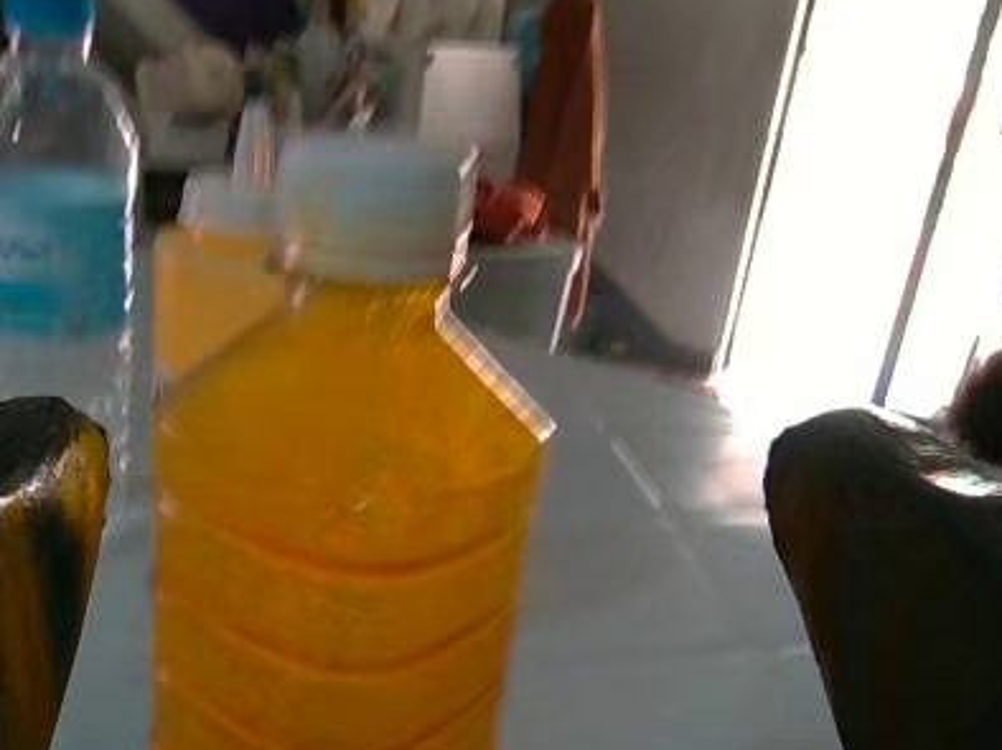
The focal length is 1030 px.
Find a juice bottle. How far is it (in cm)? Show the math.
Location: (329, 629)
Endpoints: (155, 569), (524, 574)
Span in pixels = √((524 − 155)² + (574 − 569)²) = 369 px
Actual span ≈ 5.4 cm
Depth = focal length × actual span / span in pixels = 1030 × 5.4 / 369 = 15.1 cm
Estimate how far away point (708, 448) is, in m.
0.619
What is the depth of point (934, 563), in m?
0.073
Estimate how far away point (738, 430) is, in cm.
66.1
